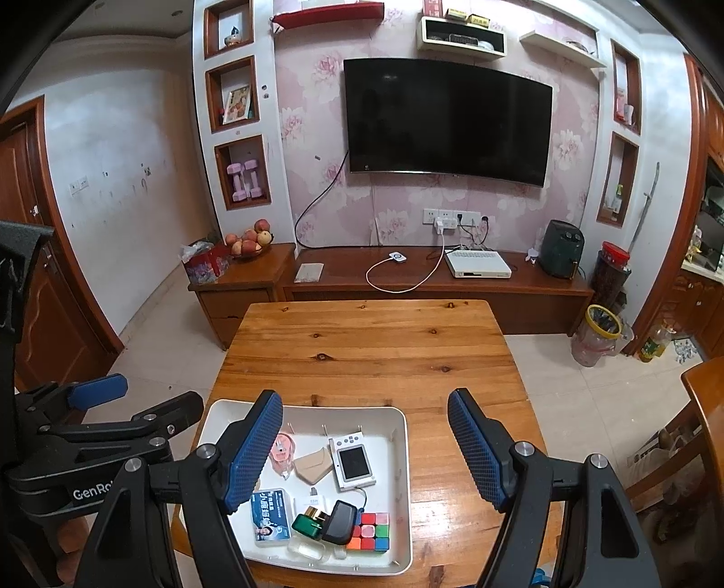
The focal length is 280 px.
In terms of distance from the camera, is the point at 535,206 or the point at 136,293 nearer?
the point at 535,206

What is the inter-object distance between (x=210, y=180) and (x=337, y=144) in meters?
0.707

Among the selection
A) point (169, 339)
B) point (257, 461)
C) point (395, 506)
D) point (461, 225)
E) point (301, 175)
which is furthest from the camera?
point (169, 339)

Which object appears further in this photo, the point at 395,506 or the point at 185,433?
the point at 185,433

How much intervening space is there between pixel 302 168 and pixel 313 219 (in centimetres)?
30.3

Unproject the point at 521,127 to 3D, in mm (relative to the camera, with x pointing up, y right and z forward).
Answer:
(967, 779, 992)

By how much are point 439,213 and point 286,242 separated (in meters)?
0.858

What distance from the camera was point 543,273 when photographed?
1344 mm

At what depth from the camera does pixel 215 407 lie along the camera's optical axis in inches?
15.39

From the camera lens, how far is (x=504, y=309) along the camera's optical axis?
135.4cm

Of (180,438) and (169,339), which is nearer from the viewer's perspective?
(180,438)

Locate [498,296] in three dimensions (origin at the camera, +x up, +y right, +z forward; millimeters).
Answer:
(116, 668, 1295)

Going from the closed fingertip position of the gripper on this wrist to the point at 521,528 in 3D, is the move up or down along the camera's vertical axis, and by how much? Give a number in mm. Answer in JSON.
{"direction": "down", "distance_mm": 17}

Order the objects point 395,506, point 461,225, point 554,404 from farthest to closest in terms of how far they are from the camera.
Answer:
point 461,225, point 554,404, point 395,506

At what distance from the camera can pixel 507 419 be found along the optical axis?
17.47 inches

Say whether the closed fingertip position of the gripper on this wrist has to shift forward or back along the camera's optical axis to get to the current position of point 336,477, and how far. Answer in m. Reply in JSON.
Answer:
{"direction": "forward", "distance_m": 0.254}

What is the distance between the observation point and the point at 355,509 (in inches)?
11.25

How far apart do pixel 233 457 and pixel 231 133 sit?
150.9 cm

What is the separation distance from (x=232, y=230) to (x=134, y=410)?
121.1cm

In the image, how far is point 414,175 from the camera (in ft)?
4.240

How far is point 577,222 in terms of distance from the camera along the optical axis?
1.334 m

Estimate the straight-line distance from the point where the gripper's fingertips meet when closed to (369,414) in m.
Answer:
0.287

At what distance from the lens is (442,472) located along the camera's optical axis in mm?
382

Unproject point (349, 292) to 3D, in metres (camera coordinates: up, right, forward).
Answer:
(0.129, -0.080, 1.328)

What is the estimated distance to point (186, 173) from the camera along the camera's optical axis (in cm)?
210.1

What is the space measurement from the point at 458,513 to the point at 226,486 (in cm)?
39.7

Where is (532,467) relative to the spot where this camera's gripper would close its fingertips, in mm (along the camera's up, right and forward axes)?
(-10, 51, -62)
